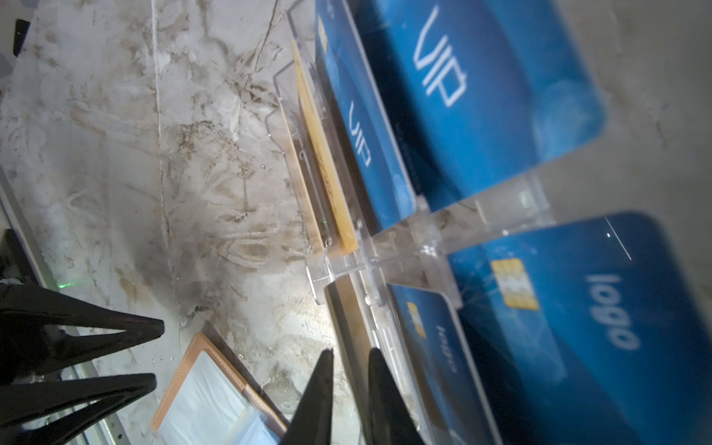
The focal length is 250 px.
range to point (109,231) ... 10.2 in
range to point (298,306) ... 7.1 in
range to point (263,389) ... 7.4 in
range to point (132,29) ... 9.8 in
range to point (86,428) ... 5.8 in
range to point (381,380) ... 3.0 in
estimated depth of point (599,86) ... 4.9 in
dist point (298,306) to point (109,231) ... 9.2 in
